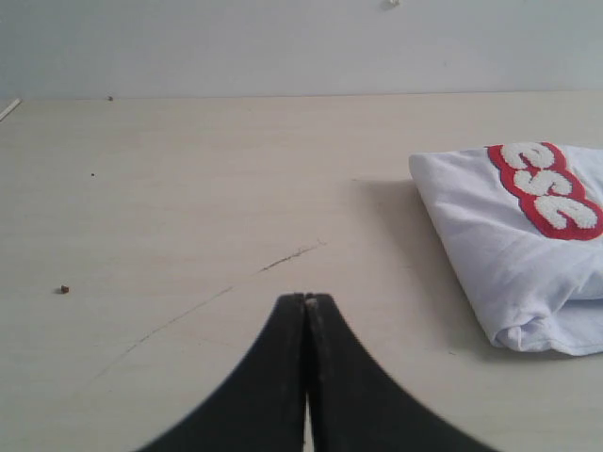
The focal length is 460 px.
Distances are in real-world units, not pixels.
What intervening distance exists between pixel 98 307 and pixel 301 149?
0.286m

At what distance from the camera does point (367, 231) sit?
1.370 feet

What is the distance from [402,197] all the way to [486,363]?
0.632ft

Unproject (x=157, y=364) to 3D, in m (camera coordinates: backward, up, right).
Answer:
(-0.306, -0.105, -0.093)

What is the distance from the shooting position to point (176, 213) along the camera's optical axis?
0.440 metres

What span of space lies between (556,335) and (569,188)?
14.9 centimetres

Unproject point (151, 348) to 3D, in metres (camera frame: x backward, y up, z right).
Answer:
(-0.316, -0.097, -0.101)

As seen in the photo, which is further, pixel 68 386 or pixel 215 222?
pixel 215 222

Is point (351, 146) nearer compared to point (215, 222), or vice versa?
point (215, 222)

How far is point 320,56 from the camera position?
637 millimetres

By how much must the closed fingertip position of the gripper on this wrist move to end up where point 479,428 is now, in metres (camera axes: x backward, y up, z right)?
(-0.151, -0.097, 0.102)

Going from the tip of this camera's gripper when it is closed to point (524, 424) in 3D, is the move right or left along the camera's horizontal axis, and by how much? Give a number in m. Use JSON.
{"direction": "right", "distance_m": 0.129}

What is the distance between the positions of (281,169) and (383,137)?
0.474ft

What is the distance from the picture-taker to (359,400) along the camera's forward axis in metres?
0.071

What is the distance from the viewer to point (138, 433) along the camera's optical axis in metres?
0.269

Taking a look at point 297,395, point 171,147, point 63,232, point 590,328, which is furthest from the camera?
point 171,147

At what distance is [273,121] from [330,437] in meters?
0.562

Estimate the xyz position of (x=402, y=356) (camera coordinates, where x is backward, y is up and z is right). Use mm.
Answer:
(-310, -101, 69)

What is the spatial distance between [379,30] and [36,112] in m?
0.468

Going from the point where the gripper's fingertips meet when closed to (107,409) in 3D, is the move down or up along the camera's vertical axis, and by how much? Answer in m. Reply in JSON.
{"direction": "down", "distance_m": 0.091}

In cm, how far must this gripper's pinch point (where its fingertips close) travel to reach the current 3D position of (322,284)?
24.7

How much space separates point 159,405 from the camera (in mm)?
283

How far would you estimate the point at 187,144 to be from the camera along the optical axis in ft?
1.807

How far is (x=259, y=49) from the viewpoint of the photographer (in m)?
0.625

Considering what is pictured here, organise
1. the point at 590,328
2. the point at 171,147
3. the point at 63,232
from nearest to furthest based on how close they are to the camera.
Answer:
1. the point at 590,328
2. the point at 63,232
3. the point at 171,147

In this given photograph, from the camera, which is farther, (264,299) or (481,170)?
(481,170)

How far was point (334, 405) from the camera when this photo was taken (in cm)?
7.0
